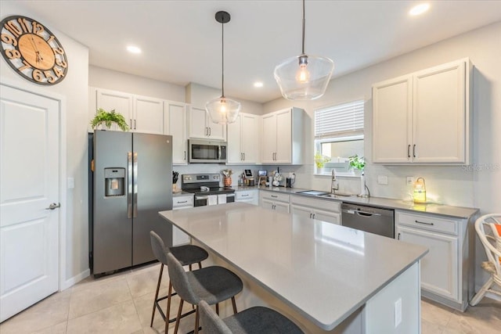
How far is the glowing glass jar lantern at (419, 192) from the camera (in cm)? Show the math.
Opposite edges: (419, 177), (419, 203)
Real span ~ 31.9 cm
Span in pixels = 203 - 177 = 26 px
Focal length ~ 230 px
Distance = focal length * real span / span in pixels = 230 * 31.9 / 26 = 282.2 cm
